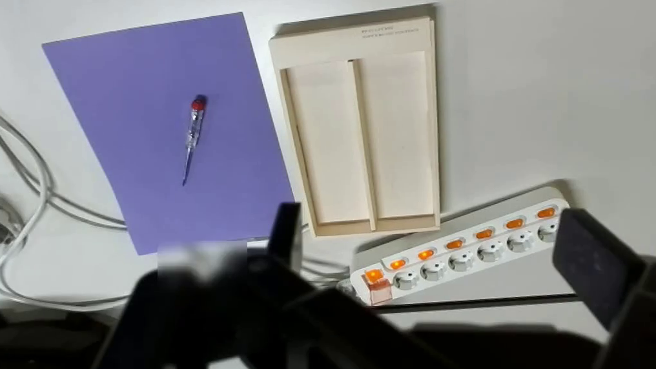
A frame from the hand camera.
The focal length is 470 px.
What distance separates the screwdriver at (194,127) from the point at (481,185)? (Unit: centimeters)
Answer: 39.2 cm.
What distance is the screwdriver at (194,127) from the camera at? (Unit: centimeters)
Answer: 62.9 cm.
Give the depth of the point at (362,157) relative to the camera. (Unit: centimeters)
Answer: 61.9 cm.
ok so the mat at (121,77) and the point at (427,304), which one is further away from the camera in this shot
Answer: The point at (427,304).
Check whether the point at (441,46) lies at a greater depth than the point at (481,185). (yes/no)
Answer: No.
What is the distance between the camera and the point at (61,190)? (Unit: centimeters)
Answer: 70.7 cm.
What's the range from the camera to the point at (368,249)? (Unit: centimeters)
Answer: 71.4 cm.
